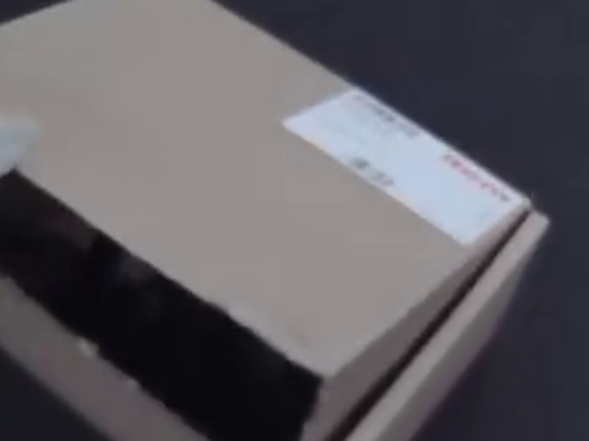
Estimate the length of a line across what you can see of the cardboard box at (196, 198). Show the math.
Actual size ≈ 15.5 cm
Opposite edges: (49, 388), (305, 59)
Size in pixels = √((305 − 49)² + (388 − 59)²) = 417 px
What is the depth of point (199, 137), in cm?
32.0
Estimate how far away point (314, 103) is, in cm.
34.3
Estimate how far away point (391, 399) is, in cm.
31.0
